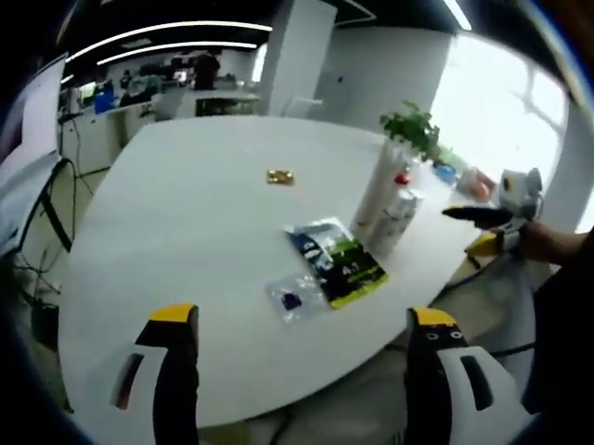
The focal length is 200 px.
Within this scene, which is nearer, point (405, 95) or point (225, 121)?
point (225, 121)

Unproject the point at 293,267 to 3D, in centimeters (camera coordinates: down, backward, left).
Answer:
(6.6, -28.3, 1.1)

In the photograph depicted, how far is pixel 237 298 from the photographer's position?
22.5cm

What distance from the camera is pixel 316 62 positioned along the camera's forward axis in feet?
7.54

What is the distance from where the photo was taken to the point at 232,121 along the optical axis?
33.23 inches

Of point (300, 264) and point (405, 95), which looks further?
point (405, 95)

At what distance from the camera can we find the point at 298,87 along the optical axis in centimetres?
250.8

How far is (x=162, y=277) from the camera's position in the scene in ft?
0.70

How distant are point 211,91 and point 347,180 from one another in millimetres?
3054

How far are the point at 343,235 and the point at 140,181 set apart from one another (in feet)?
1.59

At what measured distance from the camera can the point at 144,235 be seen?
0.25 meters

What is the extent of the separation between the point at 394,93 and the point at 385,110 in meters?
0.33

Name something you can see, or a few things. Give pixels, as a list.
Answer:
- small clear sachet (292,297)

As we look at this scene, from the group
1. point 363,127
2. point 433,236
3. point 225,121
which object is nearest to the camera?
point 433,236

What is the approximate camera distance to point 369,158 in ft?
2.66

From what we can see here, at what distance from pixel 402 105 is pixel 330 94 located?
4.821 ft

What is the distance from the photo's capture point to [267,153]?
58.8 centimetres

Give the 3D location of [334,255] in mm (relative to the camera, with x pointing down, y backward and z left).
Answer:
(54, -312, -53)
